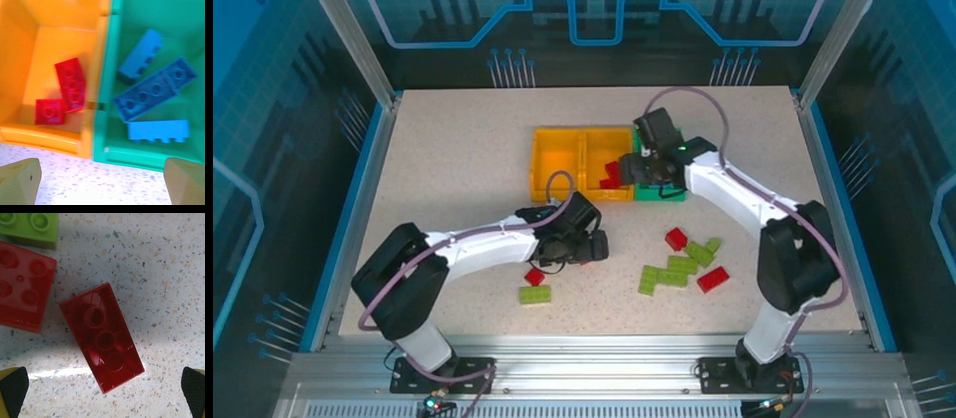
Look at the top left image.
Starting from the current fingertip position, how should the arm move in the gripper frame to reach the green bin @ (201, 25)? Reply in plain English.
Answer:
0.107 metres right, 0.069 metres up and 0.128 metres forward in the gripper frame.
